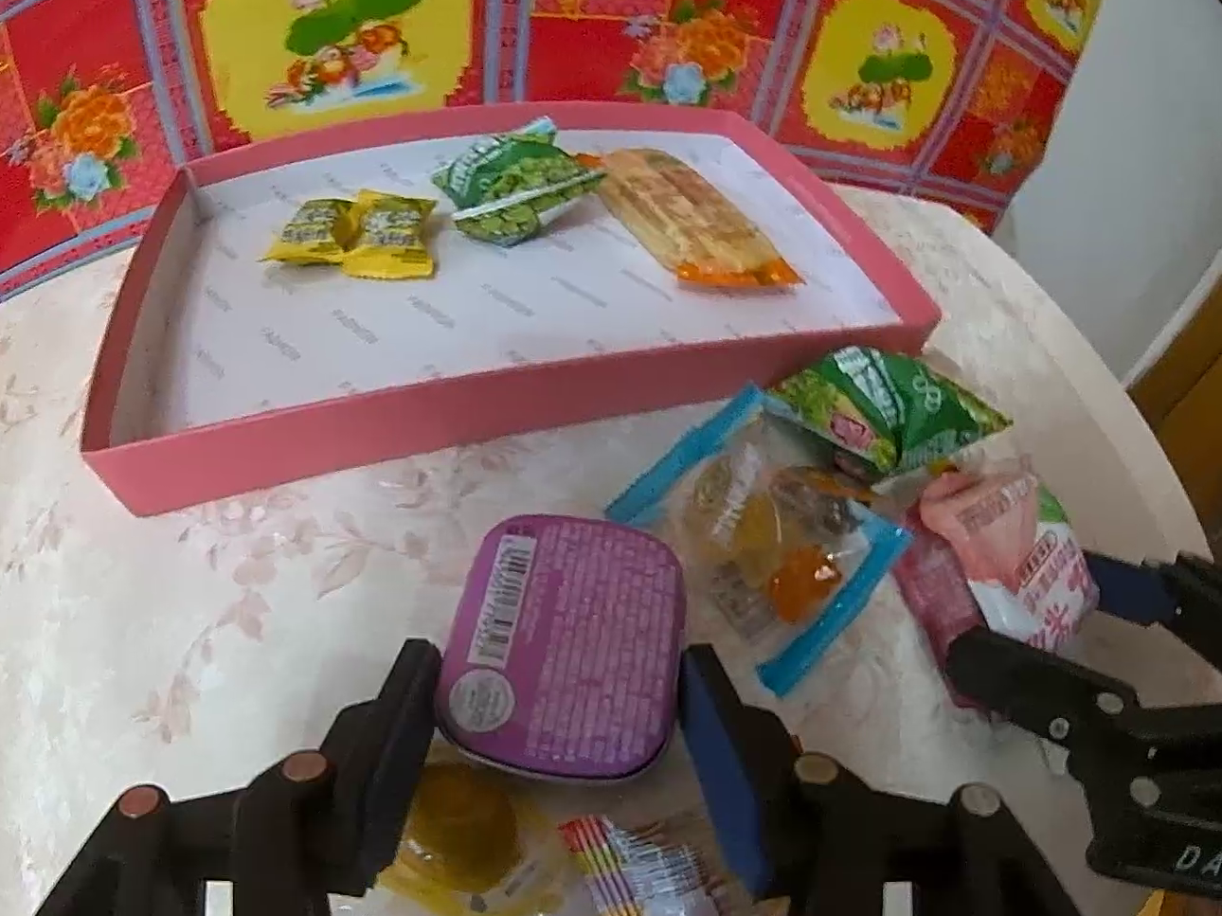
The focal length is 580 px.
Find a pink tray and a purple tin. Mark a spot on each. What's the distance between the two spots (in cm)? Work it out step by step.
Pink tray: at (175, 468), depth ~ 12.6 cm
Purple tin: at (559, 673), depth ~ 10.4 cm
Offset in the image plane ~ 10.6 cm
Depth offset = 12.6 - 10.4 = 2.2 cm
Distance = sqrt(offset in the image plane**2 + depth offset**2) = sqrt(10.6**2 + 2.2**2) = 10.8 cm
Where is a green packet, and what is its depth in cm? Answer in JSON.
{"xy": [890, 417], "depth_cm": 14.3}
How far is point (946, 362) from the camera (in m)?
0.206
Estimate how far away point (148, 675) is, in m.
0.117
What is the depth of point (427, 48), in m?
0.189
